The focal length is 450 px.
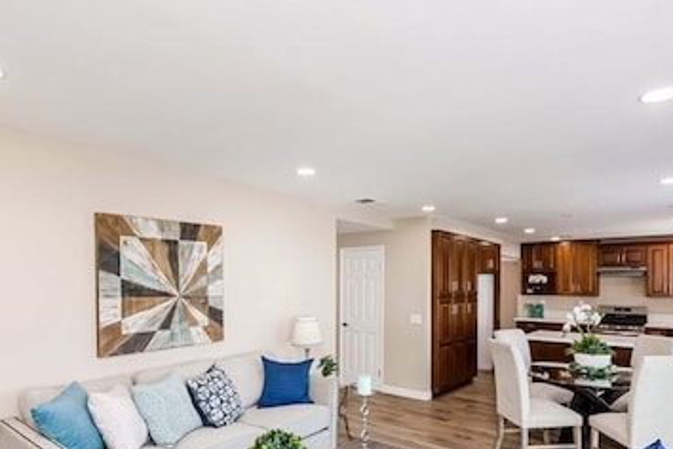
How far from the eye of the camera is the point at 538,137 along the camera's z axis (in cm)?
284

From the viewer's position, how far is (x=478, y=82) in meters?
2.13

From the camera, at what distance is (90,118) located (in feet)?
8.85

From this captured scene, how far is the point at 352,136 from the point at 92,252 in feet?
6.30

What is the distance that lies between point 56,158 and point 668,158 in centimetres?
418

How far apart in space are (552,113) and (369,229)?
389 centimetres

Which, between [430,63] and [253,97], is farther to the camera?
[253,97]

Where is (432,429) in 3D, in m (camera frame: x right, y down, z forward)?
(1.01, 2.15, 4.36)

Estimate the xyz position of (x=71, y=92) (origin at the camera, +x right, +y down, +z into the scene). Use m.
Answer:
(-1.27, -0.61, 2.35)

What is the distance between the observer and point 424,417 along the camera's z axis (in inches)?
188

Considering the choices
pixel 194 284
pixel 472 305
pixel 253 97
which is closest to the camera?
pixel 253 97

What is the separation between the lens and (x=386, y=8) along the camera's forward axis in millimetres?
1606

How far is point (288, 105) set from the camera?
2.44 m

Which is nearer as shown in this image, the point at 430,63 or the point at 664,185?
the point at 430,63

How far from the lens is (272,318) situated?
436 centimetres

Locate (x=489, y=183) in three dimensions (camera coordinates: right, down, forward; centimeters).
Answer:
(140, -34, 406)

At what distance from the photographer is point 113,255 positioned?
3.19 m

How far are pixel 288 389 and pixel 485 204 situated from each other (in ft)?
9.78

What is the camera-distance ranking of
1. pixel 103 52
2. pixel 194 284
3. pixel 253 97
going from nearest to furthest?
pixel 103 52 < pixel 253 97 < pixel 194 284

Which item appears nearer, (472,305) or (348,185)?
(348,185)

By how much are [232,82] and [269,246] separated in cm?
238

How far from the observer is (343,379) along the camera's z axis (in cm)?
622

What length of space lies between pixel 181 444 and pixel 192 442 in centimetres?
7
